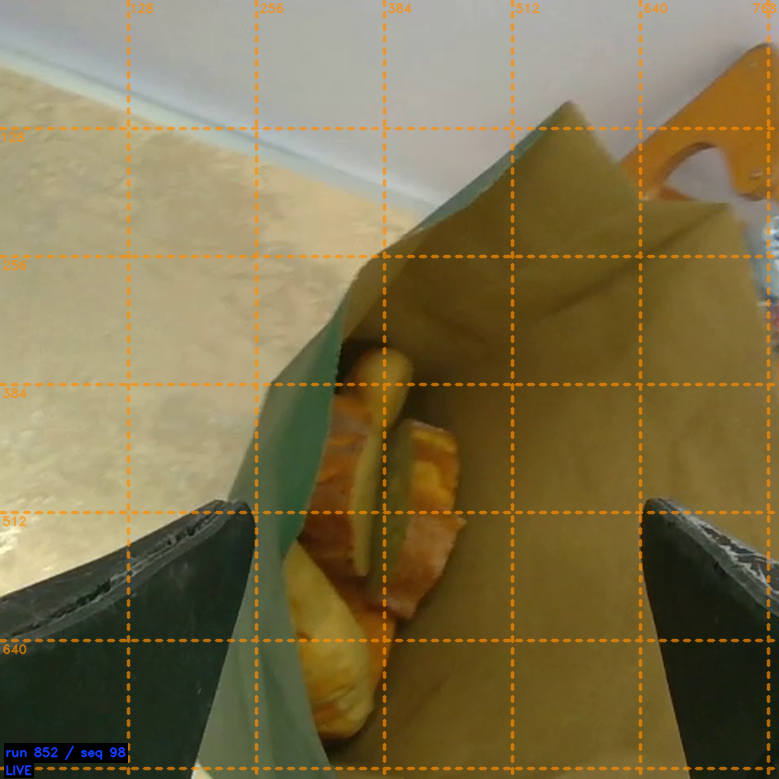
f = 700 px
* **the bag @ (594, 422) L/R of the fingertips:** right
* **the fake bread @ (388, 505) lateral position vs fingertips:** left 4.2 centimetres
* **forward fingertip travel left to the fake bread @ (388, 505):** 13.1 centimetres
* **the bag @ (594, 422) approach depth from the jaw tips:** 11.5 centimetres
